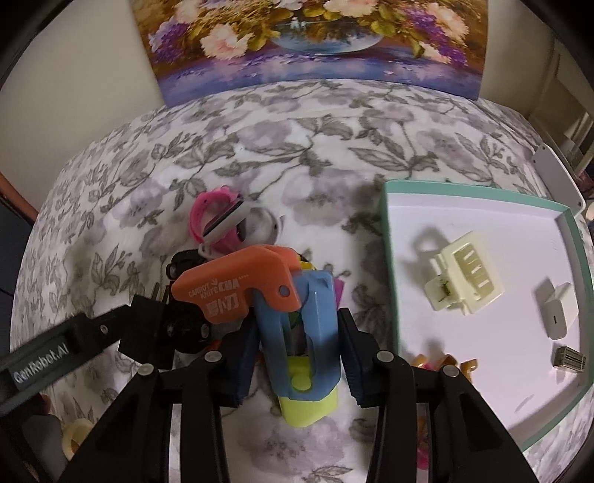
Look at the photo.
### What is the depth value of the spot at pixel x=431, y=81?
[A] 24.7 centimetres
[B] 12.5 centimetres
A

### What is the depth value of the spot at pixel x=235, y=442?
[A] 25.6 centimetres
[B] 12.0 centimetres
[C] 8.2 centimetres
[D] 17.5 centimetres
B

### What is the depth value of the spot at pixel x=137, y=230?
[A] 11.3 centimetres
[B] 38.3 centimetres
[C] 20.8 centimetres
C

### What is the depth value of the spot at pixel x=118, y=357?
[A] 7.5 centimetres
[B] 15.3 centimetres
B

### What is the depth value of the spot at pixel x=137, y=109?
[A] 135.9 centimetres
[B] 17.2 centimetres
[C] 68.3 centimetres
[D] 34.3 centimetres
D

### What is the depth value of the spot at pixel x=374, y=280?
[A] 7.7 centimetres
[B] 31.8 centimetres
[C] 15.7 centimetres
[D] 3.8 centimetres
C

